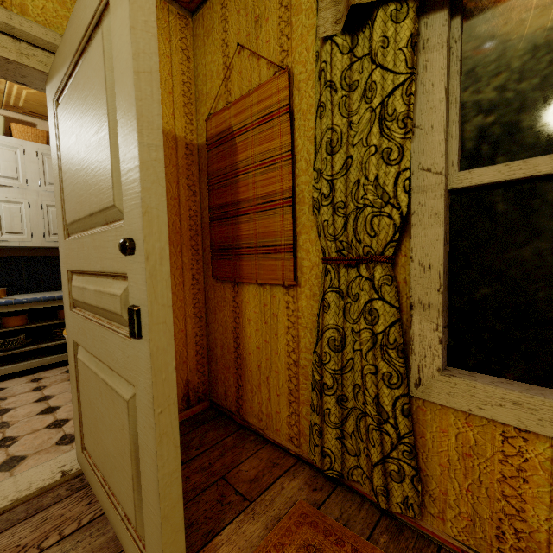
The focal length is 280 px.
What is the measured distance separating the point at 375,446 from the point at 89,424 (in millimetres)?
1325

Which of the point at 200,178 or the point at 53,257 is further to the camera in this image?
the point at 53,257

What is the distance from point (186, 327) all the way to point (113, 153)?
1376 mm

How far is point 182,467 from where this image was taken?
1.57 metres

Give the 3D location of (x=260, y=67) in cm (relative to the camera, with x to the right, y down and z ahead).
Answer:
(-9, -119, 158)

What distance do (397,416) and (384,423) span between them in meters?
0.06

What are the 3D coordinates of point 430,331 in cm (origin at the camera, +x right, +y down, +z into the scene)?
(60, 21, 107)

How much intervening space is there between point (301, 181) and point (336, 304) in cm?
67

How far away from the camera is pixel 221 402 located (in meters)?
2.08

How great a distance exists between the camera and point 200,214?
208 cm

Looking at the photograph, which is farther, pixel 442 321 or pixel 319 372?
pixel 319 372

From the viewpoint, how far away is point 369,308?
110 cm

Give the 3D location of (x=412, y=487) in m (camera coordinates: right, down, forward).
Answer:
(0.53, 0.82, 1.08)

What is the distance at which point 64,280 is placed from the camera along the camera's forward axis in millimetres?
1481

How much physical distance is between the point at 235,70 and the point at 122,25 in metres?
1.14

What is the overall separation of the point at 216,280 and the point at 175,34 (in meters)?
1.72

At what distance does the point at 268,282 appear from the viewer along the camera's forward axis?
162 cm

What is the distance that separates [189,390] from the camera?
2.06 metres

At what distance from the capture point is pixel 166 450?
2.73ft

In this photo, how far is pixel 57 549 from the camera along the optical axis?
3.72ft

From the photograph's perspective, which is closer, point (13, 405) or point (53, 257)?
point (13, 405)

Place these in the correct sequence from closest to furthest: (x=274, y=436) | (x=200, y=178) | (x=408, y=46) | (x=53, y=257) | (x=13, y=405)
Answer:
(x=408, y=46) → (x=274, y=436) → (x=200, y=178) → (x=13, y=405) → (x=53, y=257)

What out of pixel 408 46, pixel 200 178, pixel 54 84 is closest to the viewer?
pixel 408 46
